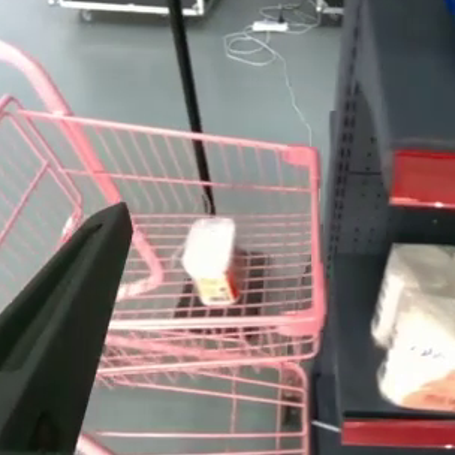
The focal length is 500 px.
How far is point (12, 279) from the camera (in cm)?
149.0
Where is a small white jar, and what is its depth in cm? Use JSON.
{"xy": [208, 259], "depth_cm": 62.8}
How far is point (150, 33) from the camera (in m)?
2.528
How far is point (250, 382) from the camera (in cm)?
118.2
